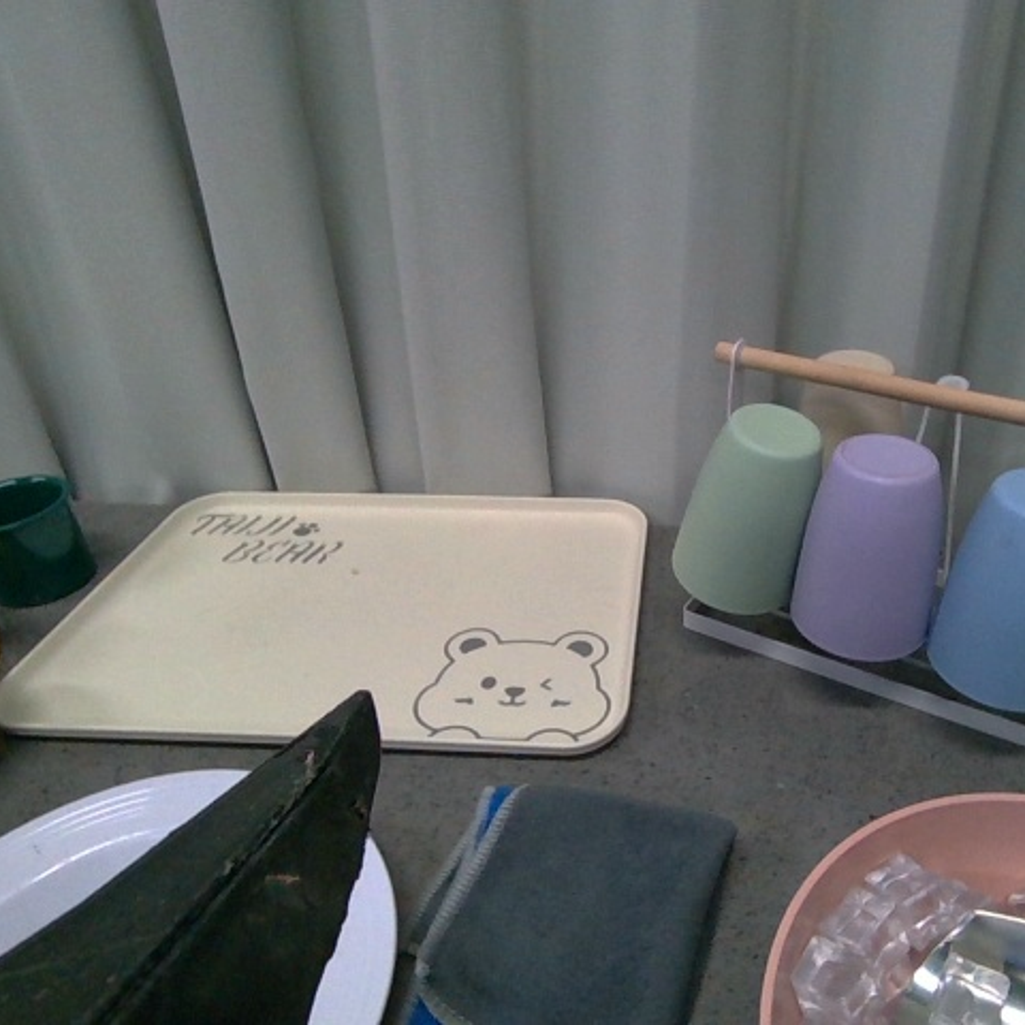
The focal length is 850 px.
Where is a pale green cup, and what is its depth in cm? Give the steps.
Pixel: (737, 545)
Opposite edges: (723, 609), (773, 403)
Apparent size = √((773 - 723)² + (609 - 403)²) = 212 px
Physical size ≈ 12.4 cm
Distance = focal length · physical size / apparent size = 850 · 12.4 / 212 = 49.7 cm
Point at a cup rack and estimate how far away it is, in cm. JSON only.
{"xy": [908, 682], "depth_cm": 49.9}
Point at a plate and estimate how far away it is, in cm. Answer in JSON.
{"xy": [45, 865], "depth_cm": 38.9}
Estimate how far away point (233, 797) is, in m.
0.077
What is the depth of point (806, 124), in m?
0.563
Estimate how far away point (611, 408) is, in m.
0.651
